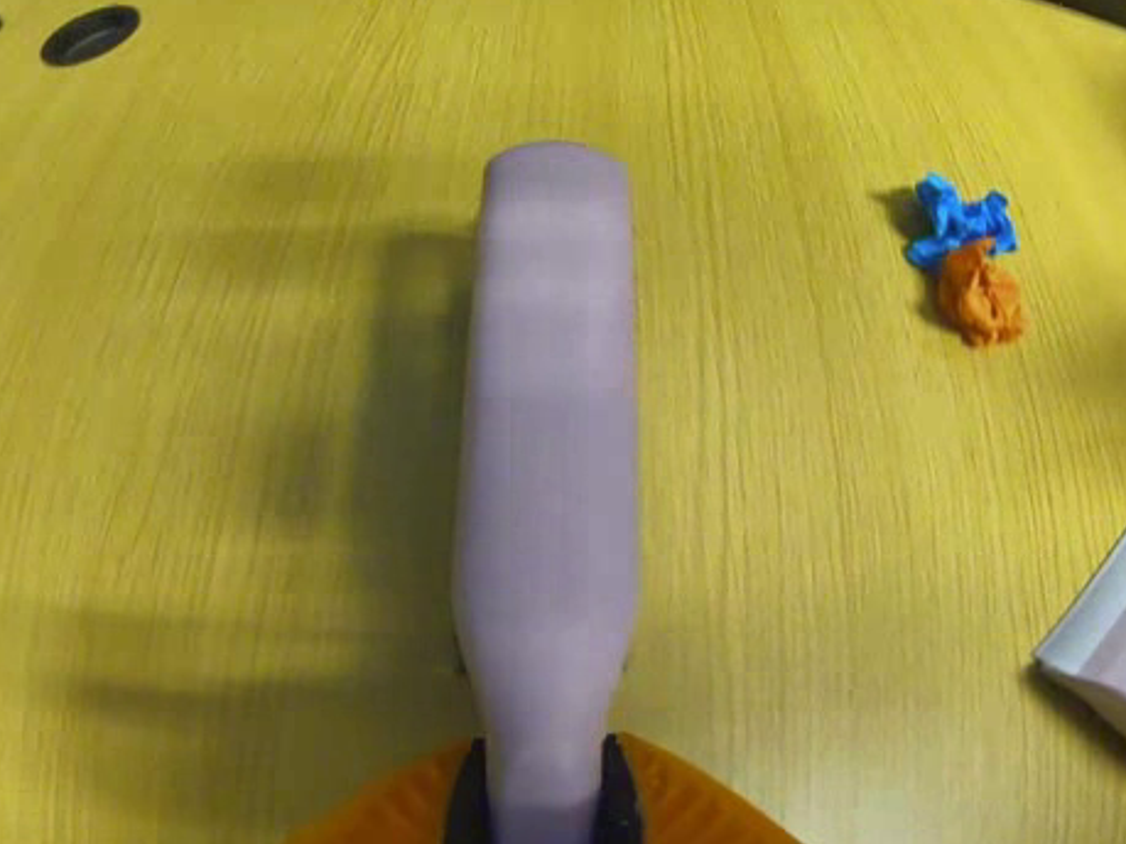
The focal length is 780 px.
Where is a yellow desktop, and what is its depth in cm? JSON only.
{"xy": [11, 477], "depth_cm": 20.2}
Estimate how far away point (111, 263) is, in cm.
24.0
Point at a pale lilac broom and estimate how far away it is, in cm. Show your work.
Position in the image: (550, 428)
Endpoints: (459, 631), (631, 631)
Size in the image = 631 − 459 = 172 px
True size ≈ 2.9 cm
Distance = focal length × true size ÷ size in the image = 780 × 2.9 ÷ 172 = 13.2 cm
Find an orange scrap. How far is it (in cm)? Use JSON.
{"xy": [967, 261], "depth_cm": 24.3}
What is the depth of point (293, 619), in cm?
19.2
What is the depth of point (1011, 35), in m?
0.34
